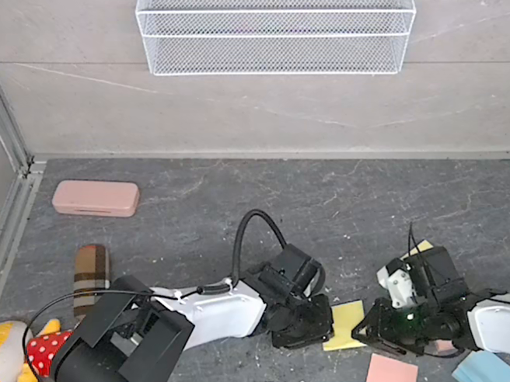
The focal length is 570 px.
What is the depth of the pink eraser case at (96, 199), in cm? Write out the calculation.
Edge pixels: (52, 199), (139, 199)
True span ≈ 17.5 cm
Span in pixels = 139 - 52 = 87 px
Distance = focal length * true span / span in pixels = 570 * 17.5 / 87 = 114.7 cm
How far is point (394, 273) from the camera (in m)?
0.902
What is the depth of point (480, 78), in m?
1.121
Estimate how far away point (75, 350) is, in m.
0.539
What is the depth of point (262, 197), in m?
1.166
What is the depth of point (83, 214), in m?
1.133
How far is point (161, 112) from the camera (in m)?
1.186
